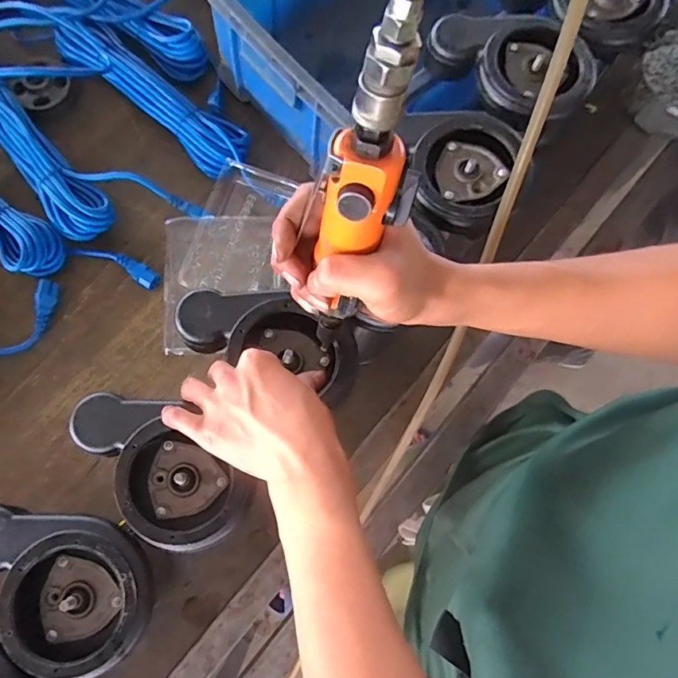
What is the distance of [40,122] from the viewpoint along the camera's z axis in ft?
2.29

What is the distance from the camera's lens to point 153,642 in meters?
0.48

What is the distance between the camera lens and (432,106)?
61.8cm

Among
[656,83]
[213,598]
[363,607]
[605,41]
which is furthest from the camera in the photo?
[656,83]

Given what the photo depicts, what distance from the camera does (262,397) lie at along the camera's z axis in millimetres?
339

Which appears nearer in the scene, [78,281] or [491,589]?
[491,589]

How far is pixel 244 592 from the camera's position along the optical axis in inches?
20.46

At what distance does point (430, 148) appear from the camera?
0.52m

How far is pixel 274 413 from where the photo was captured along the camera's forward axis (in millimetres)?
331

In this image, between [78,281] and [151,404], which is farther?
[78,281]

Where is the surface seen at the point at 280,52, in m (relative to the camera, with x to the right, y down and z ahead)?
(-0.072, -0.324, 0.594)

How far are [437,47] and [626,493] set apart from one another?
0.48 m

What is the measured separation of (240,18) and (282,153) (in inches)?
6.51

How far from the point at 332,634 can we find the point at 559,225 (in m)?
0.64

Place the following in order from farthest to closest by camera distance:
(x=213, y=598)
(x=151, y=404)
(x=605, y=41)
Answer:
(x=605, y=41) > (x=213, y=598) > (x=151, y=404)

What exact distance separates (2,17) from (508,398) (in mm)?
868

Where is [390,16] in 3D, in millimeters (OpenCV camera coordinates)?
(18, -122, 206)

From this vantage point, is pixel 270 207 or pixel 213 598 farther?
pixel 270 207

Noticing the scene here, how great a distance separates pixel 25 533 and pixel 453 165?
51.6 centimetres

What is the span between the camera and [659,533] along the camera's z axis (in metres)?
0.28

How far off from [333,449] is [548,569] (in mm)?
152

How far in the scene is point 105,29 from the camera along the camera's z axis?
73.3cm

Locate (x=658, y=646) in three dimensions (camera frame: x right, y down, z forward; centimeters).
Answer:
(14.9, 14.6, 23.3)
